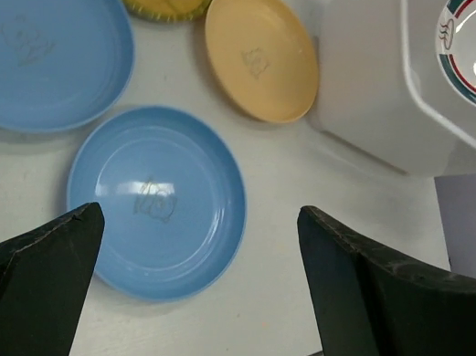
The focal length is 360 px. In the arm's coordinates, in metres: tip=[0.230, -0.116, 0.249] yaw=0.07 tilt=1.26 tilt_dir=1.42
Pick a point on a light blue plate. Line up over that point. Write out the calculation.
Light blue plate: at (162, 175)
Spot straight below the gripper: (67, 249)
Offset right in the picture ~ 0.087 m
Offset up in the picture ~ 0.082 m
Picture right, in the arm's axes = (cos(yaw), sin(yaw)) = (cos(0.07), sin(0.07)) = (0.998, 0.070)
Picture up, in the arm's axes = (-sin(yaw), cos(yaw)) = (-0.070, 0.998)
Move = offset right * picture right + offset up * picture up = 0.087 * (0.998, 0.070) + 0.082 * (-0.070, 0.998) = (0.081, 0.088) m
Target = tip + move = (0.230, -0.116) + (0.081, 0.088) = (0.311, -0.028) m
Distance to move = sqrt(0.081**2 + 0.088**2) = 0.120 m
Lined up to begin with (within 0.02 m)? 0.120 >= 0.02, so no
